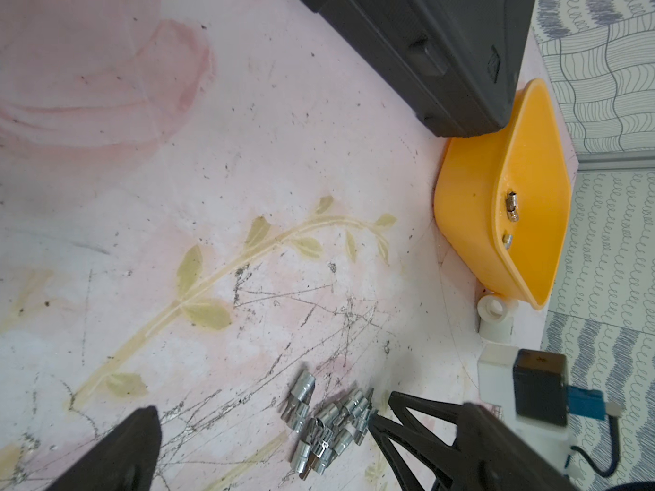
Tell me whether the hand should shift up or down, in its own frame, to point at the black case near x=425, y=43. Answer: up
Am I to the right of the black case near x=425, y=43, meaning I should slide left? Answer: no
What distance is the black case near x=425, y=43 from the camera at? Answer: 7.6 in
